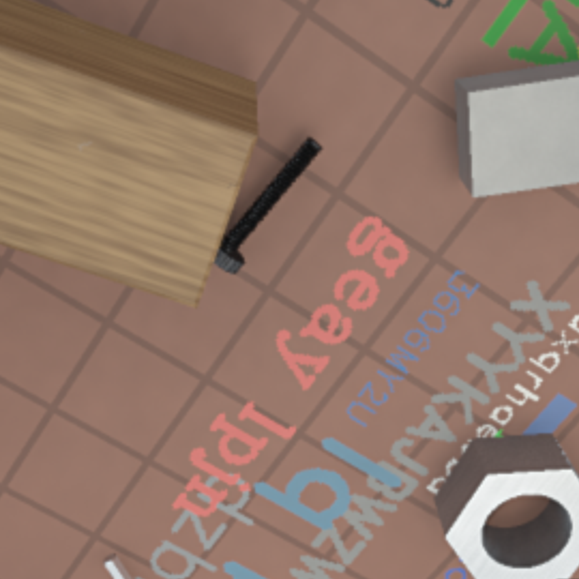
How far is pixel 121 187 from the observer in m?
0.200

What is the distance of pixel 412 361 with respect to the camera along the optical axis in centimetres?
28.1

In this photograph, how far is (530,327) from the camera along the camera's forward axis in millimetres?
279

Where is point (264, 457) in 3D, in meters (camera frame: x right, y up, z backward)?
(-0.007, -0.049, -0.290)

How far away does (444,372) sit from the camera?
0.283 meters

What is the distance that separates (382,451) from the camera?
0.291 meters

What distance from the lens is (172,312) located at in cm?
27.3

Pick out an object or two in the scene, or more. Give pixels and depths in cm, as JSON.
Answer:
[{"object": "nut", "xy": [530, 541], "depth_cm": 29.3}, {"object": "bolt", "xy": [262, 206], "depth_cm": 25.5}]

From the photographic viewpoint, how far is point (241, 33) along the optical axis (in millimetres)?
249

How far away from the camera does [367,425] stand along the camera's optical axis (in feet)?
0.944
